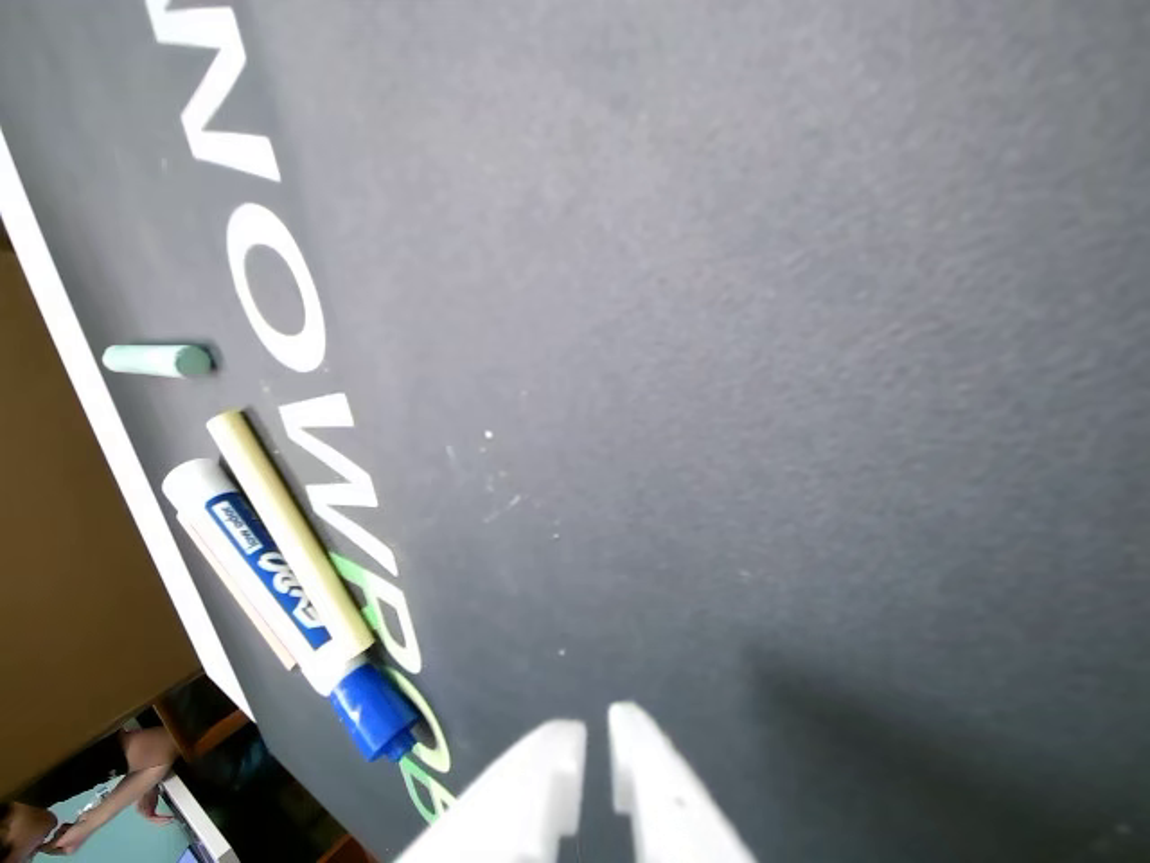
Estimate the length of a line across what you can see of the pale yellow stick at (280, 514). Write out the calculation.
True span ≈ 8.1 cm
Opposite edges: (220, 414), (362, 651)
Span in the image = √((362 − 220)² + (651 − 414)²) = 276 px
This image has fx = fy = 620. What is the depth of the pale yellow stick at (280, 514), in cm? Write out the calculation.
Distance from the camera = focal length × true span / span in the image = 620 × 8.1 / 276 = 18.2 cm
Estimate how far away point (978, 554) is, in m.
0.066
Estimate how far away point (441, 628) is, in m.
0.157
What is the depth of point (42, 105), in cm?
20.0
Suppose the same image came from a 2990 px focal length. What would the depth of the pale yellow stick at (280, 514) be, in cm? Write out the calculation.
Distance from the camera = focal length × true span / span in the image = 2990 × 8.1 / 276 = 87.8 cm
